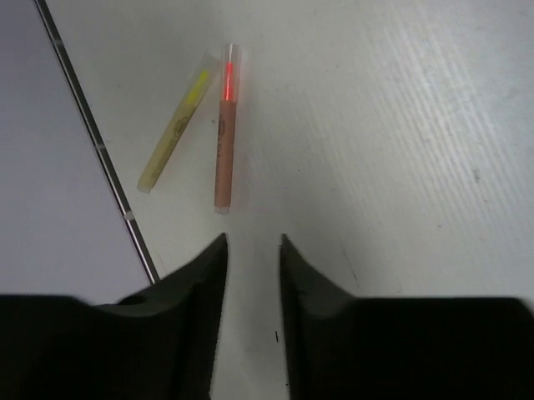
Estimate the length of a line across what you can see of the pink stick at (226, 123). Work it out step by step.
Actual span ~ 12.1 cm
Endpoints: (221, 213), (232, 44)
Span in the image = sqrt((232 - 221)**2 + (213 - 44)**2) = 169 px
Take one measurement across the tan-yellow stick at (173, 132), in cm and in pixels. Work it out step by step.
Actual span ~ 11.9 cm
Endpoints: (140, 191), (215, 58)
Span in the image = sqrt((215 - 140)**2 + (191 - 58)**2) = 153 px
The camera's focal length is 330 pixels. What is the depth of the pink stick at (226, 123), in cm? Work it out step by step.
Depth = focal length * actual span / span in the image = 330 * 12.1 / 169 = 23.6 cm
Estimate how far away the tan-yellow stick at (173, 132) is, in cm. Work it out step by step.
Depth = focal length * actual span / span in the image = 330 * 11.9 / 153 = 25.7 cm
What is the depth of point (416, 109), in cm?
19.8
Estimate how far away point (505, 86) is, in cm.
18.3
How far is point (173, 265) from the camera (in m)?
0.271
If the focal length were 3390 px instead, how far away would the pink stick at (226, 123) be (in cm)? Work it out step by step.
Depth = focal length * actual span / span in the image = 3390 * 12.1 / 169 = 242.7 cm
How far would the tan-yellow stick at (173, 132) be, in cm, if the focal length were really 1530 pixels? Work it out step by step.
Depth = focal length * actual span / span in the image = 1530 * 11.9 / 153 = 119.0 cm
